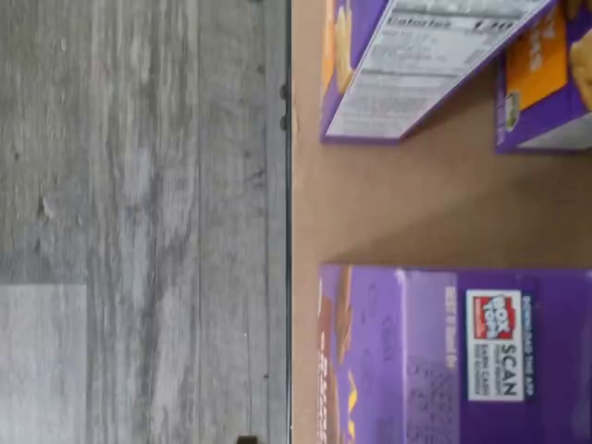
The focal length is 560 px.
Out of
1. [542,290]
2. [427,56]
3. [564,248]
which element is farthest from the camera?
[564,248]

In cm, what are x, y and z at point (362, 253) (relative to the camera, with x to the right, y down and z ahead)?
(3.5, 1.3, 33.1)

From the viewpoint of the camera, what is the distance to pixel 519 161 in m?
0.336

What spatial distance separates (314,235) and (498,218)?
11.1cm

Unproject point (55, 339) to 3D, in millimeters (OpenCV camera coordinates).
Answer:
(-170, 73, 383)

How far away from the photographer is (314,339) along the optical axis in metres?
0.324

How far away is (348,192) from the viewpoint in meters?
0.332

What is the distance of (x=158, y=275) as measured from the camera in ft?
1.279

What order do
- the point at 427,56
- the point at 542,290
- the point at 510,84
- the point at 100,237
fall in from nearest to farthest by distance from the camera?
1. the point at 542,290
2. the point at 427,56
3. the point at 510,84
4. the point at 100,237

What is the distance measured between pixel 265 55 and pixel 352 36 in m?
0.218

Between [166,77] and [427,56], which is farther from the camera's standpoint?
[166,77]

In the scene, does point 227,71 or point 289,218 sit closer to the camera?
point 289,218

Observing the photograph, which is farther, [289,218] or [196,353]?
[196,353]

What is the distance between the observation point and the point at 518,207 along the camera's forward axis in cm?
33.5

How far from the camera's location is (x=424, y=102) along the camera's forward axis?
24.2cm

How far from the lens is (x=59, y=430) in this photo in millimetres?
380

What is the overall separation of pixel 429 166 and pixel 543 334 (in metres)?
0.216

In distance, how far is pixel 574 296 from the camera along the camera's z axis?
13.1cm

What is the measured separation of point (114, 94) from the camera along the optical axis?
393 mm

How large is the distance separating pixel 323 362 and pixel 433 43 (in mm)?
155

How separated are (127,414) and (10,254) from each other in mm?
135

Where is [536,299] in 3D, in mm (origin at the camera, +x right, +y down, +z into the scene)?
(54, 15, 129)

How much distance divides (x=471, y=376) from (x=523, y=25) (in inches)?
4.05
